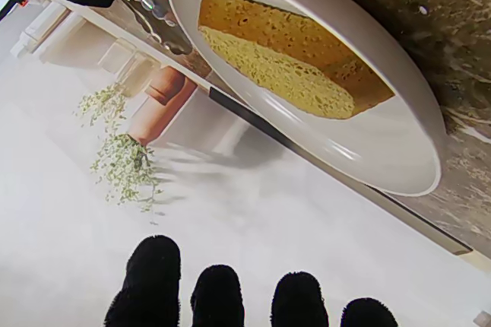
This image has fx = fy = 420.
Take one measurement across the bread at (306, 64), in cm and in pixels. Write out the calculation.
Physical span: about 14.7 cm
Endpoints: (201, 3), (375, 104)
Span in the image = sqrt((375 - 201)^2 + (104 - 3)^2) = 201 px
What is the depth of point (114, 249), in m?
0.78
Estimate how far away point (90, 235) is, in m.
0.81
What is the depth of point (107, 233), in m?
0.79
